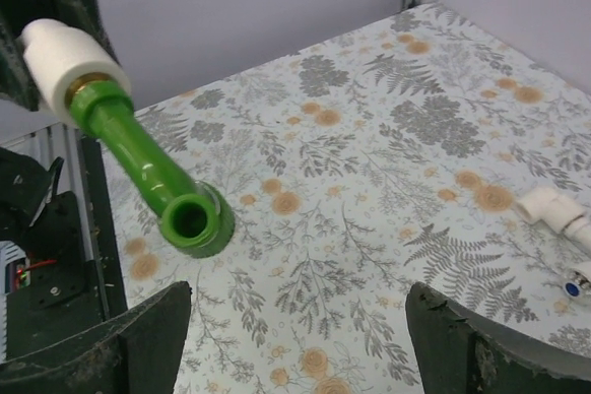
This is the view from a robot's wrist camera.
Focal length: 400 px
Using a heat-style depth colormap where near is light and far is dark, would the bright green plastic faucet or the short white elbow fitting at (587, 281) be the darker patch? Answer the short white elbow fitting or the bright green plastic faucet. the short white elbow fitting
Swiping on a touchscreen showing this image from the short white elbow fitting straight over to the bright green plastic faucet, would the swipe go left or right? left
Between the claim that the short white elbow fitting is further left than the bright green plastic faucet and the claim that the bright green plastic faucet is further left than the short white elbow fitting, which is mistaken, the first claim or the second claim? the first claim
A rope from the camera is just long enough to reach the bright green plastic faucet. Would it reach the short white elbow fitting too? no
